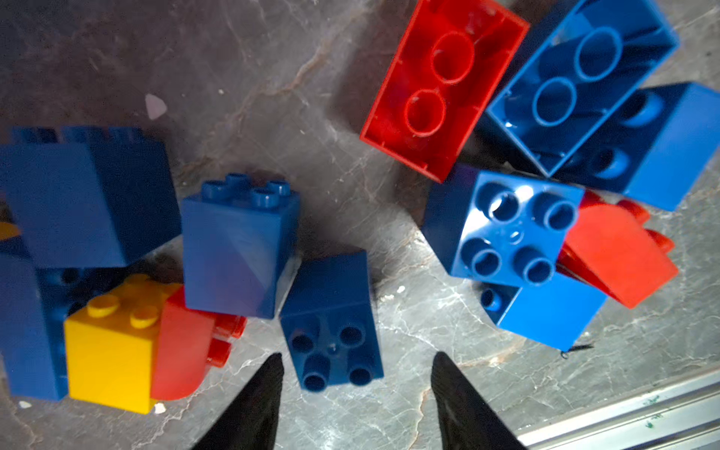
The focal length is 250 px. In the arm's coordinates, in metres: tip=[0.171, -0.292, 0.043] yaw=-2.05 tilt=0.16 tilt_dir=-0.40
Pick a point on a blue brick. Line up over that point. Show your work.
Blue brick: pixel (326, 314)
Where the gripper would land: (355, 369)
Error right in the image ≈ -0.010 m
Error up in the image ≈ 0.025 m
Image right, in the arm's axes = (cos(yaw), sin(yaw)) = (cos(-2.05), sin(-2.05)) = (-0.461, -0.887)
Image up, in the arm's axes = (-sin(yaw), cos(yaw)) = (0.887, -0.461)
Move = error right · image right + error up · image up = -0.010 · (-0.461, -0.887) + 0.025 · (0.887, -0.461) = (0.027, -0.003) m
Goal = tip + move = (0.171, -0.292) + (0.027, -0.003) = (0.198, -0.295) m
Length of the move = √(0.027² + (-0.003)²) = 0.027 m
Lined up to begin with (within 0.02 m)? 0.027 ≥ 0.02, so no
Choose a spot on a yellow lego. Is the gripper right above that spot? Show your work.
Yellow lego: pixel (111, 332)
Where the gripper would land: (355, 369)
Error right in the image ≈ -0.093 m
Error up in the image ≈ 0.010 m
Image right, in the arm's axes = (cos(yaw), sin(yaw)) = (cos(-2.05), sin(-2.05)) = (-0.461, -0.887)
Image up, in the arm's axes = (-sin(yaw), cos(yaw)) = (0.887, -0.461)
Move = error right · image right + error up · image up = -0.093 · (-0.461, -0.887) + 0.010 · (0.887, -0.461) = (0.052, 0.078) m
Goal = tip + move = (0.171, -0.292) + (0.052, 0.078) = (0.223, -0.214) m
Length of the move = √(0.052² + 0.078²) = 0.094 m
Lined up (within 0.02 m)? 0.094 ≥ 0.02, so no
